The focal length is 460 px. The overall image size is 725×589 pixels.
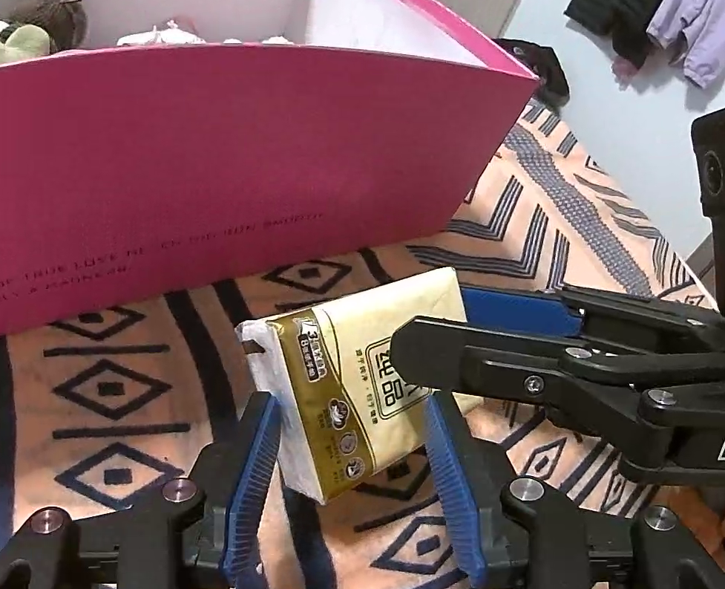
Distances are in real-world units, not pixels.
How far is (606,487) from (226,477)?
179 millimetres

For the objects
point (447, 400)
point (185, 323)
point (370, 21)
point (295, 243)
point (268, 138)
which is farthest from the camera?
point (370, 21)

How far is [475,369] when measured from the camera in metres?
0.109

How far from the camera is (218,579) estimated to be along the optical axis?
0.063 m

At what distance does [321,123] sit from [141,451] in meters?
0.123

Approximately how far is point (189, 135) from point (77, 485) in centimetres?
11.3

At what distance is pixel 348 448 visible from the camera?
0.120 m

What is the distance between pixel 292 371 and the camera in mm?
112

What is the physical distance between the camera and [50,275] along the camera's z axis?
0.126m

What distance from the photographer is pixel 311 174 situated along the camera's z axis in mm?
159

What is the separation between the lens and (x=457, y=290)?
0.150 m

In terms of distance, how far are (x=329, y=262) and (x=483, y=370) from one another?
0.117m

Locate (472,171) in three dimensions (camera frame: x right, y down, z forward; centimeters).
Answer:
(5.5, -6.1, 21.7)

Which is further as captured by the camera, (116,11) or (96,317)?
(116,11)

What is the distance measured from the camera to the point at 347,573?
128 millimetres

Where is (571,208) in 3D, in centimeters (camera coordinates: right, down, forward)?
(16.9, -6.9, 33.8)

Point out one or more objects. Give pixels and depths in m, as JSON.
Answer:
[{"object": "pink cardboard box", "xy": [129, 180], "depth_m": 0.118}]

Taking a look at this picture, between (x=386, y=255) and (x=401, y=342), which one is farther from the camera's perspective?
(x=386, y=255)
